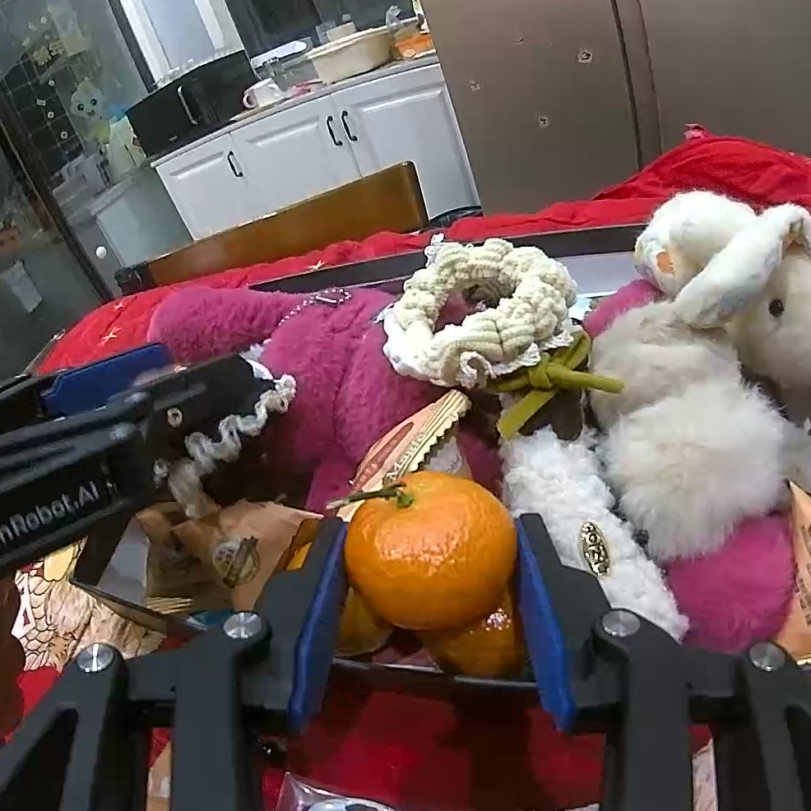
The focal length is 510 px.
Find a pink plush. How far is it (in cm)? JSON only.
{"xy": [351, 397], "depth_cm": 17.3}
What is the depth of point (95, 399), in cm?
16.8
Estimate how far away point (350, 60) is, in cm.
136.3
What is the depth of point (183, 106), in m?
1.478
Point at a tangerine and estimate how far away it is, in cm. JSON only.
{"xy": [433, 549], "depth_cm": 9.8}
